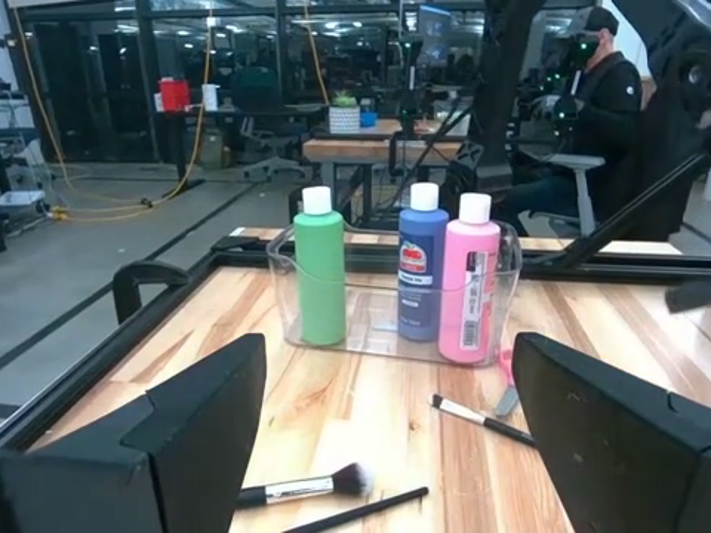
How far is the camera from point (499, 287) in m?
0.456

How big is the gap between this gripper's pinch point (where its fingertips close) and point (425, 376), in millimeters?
370

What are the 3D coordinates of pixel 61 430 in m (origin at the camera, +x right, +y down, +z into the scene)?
(-0.244, 0.136, 0.393)

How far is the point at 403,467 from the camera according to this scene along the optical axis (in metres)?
0.356

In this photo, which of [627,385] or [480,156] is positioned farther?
[480,156]

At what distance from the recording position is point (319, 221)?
0.461 m

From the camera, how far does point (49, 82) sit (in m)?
4.575

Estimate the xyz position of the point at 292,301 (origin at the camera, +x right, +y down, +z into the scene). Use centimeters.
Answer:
(-6.7, 3.7, 50.8)

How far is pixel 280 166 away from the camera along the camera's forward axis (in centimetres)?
472.0

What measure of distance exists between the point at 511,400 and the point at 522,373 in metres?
0.351

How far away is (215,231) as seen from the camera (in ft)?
11.036

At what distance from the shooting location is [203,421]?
70mm

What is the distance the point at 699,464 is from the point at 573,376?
2.6 cm

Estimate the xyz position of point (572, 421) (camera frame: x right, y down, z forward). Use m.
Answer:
(0.038, 0.027, 0.084)

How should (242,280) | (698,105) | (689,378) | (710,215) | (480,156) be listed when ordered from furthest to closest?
(710,215), (242,280), (480,156), (689,378), (698,105)

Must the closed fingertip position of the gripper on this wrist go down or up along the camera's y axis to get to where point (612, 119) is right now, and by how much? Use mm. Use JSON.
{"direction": "up", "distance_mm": 557}

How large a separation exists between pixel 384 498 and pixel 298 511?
0.060 metres

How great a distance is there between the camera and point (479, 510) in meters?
0.320

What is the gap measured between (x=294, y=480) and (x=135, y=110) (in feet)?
16.723

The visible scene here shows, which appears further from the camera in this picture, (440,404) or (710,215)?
(710,215)

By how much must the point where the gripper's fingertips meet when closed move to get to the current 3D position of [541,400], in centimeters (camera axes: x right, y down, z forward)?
(2.7, 0.6, -1.5)

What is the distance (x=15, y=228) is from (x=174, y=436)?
13.776 feet

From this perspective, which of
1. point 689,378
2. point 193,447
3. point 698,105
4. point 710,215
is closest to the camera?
point 193,447

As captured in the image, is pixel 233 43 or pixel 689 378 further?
pixel 233 43

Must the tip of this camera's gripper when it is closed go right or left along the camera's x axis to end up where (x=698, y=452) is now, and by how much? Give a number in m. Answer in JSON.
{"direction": "right", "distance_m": 0.032}

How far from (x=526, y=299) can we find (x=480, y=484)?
325mm

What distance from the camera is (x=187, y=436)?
0.065 metres
